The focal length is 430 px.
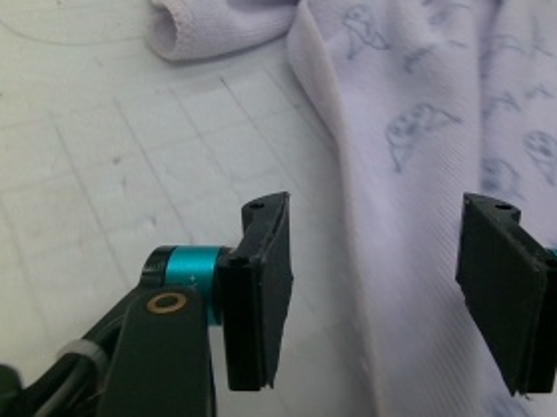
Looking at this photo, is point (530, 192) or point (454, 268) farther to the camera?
point (530, 192)

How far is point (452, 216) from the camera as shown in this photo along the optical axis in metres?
0.111

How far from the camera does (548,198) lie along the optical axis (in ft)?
0.496

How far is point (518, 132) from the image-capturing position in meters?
0.164

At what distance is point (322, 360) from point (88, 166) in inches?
3.51

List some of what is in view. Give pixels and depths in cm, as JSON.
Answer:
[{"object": "gridded mat", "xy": [58, 158], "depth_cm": 13.8}]

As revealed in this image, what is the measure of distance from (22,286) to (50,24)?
0.352 feet

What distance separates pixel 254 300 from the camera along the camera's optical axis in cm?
7.3

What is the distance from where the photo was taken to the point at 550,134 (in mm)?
171

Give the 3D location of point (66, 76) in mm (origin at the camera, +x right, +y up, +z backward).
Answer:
(-72, 45, -158)

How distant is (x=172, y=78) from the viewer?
16.5cm

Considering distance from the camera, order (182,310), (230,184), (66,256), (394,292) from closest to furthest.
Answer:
(182,310) → (394,292) → (66,256) → (230,184)

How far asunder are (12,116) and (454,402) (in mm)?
148

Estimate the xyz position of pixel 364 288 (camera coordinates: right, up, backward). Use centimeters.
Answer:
(2.0, -1.9, -10.0)

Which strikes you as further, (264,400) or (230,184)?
(230,184)

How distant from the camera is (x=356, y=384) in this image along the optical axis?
0.106 meters

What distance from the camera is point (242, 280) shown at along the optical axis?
72mm

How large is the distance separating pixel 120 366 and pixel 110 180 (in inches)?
3.43
